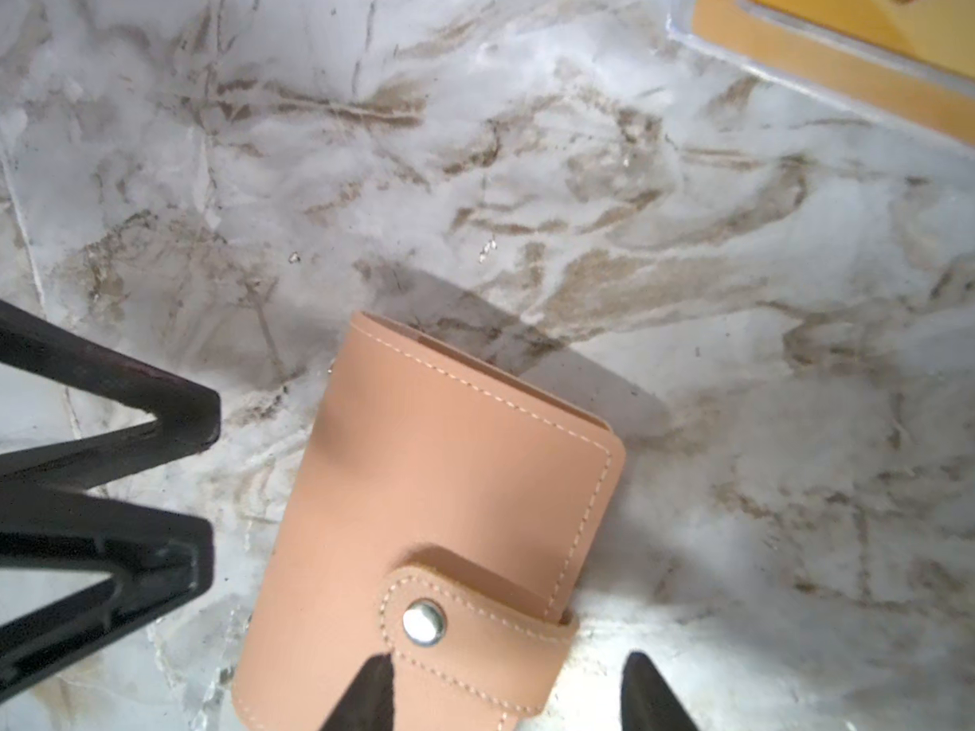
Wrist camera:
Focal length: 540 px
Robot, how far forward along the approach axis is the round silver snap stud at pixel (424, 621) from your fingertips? 0.8 inches
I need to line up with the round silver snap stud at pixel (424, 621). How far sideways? left 0.8 inches
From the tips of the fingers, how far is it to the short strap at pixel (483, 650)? 0.9 inches
